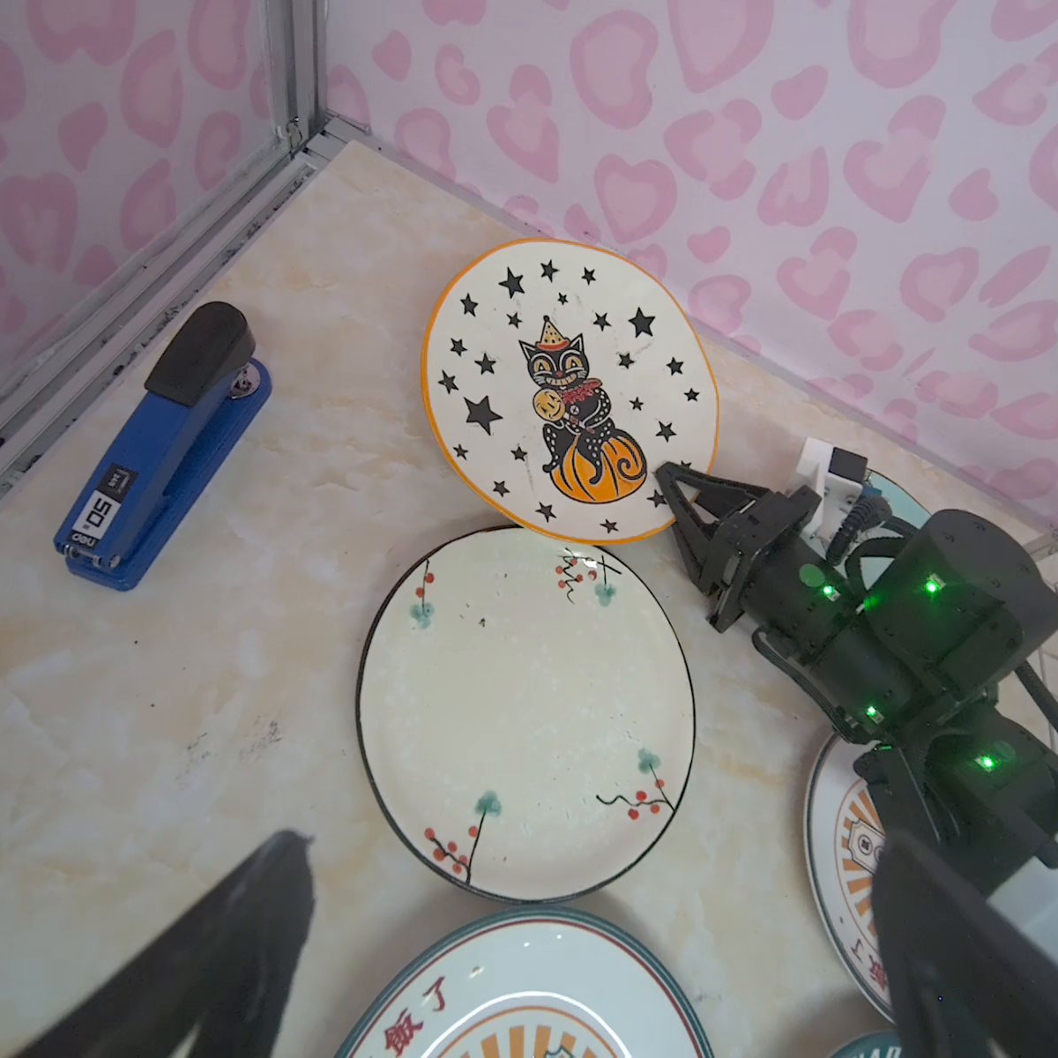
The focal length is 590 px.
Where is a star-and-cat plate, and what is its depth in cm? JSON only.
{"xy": [566, 389], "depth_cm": 43.2}
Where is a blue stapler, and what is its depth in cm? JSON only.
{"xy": [165, 448], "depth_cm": 30.2}
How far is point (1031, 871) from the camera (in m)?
0.258
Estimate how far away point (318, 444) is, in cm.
38.0
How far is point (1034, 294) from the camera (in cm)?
49.2
